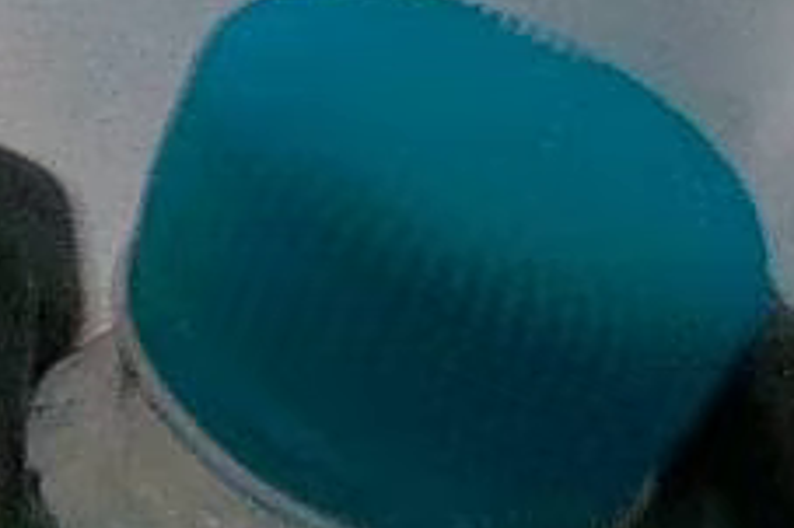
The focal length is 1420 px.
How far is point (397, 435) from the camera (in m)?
0.069
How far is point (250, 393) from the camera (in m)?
0.070
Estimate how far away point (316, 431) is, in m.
0.069
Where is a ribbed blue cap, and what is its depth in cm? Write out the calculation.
Position in the image: (449, 274)
Endpoints: (164, 140), (698, 407)
Apparent size = sqrt((698 - 164)^2 + (407 - 140)^2) = 597 px
Actual size ≈ 3.0 cm
Depth = focal length * actual size / apparent size = 1420 * 3.0 / 597 = 7.1 cm
